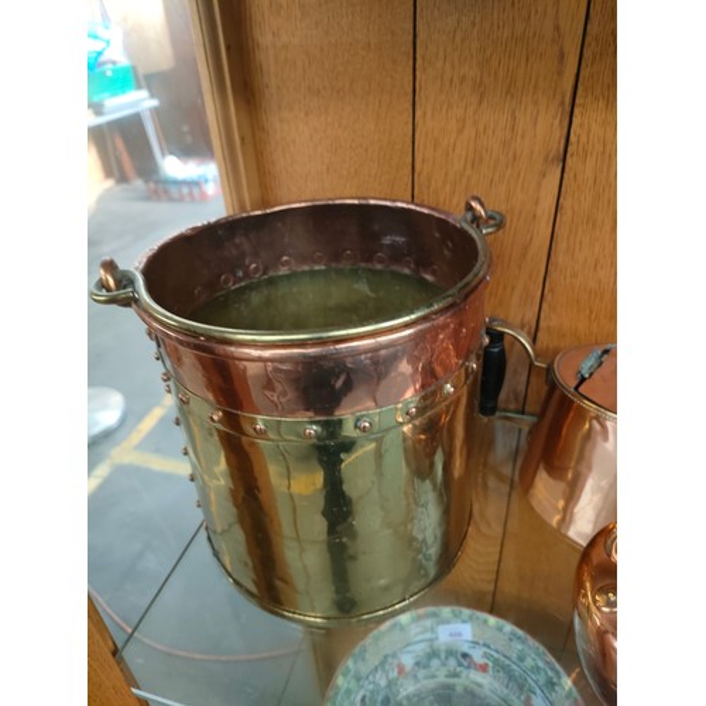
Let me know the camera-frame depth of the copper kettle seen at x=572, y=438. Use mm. Roughly 834 mm.
